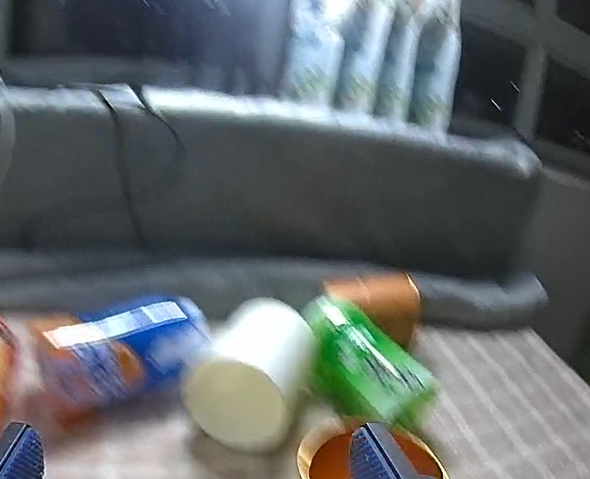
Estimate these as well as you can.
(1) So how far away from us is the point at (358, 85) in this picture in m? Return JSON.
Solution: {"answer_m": 0.656}
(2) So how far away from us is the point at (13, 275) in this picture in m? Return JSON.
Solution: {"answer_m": 0.394}
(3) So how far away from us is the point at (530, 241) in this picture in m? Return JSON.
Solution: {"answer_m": 0.615}
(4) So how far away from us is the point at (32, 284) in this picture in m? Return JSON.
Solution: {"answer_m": 0.396}
